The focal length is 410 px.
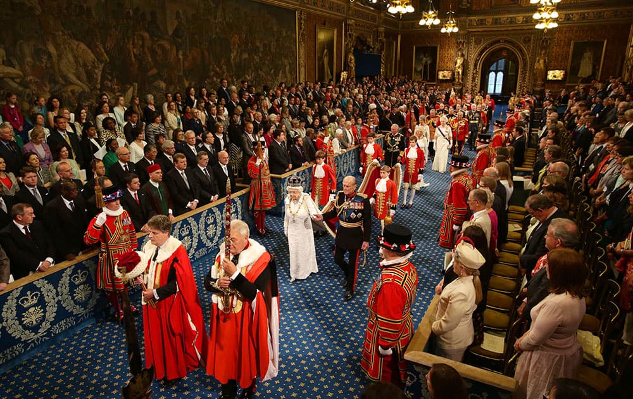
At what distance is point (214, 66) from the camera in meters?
14.0

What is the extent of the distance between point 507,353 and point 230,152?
8.02 metres

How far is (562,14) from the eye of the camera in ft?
83.6

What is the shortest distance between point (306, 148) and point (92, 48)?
597 cm

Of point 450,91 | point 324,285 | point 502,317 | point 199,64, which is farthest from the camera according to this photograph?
point 450,91

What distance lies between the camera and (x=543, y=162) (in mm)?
8133

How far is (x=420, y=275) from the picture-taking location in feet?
22.2

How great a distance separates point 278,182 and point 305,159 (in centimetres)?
175

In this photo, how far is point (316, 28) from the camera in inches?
766

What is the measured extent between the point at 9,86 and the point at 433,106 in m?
19.5

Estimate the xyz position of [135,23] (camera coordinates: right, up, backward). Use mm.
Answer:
(-4990, 4850, -11242)

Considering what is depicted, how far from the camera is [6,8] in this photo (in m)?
8.50

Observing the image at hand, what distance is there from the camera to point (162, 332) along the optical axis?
4039mm

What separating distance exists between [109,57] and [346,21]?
14.8m

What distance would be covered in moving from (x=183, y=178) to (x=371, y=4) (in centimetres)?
2211

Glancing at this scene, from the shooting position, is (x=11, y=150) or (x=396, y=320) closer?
(x=396, y=320)

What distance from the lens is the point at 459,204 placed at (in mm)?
6809

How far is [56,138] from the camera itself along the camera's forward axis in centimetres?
784

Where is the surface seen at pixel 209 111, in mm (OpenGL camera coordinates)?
(-2982, 2451, -11383)

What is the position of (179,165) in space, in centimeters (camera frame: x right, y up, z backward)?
(-232, 57, -689)

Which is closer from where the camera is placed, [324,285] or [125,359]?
[125,359]

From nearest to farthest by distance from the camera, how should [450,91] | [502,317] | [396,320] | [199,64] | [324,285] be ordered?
[396,320] < [502,317] < [324,285] < [199,64] < [450,91]
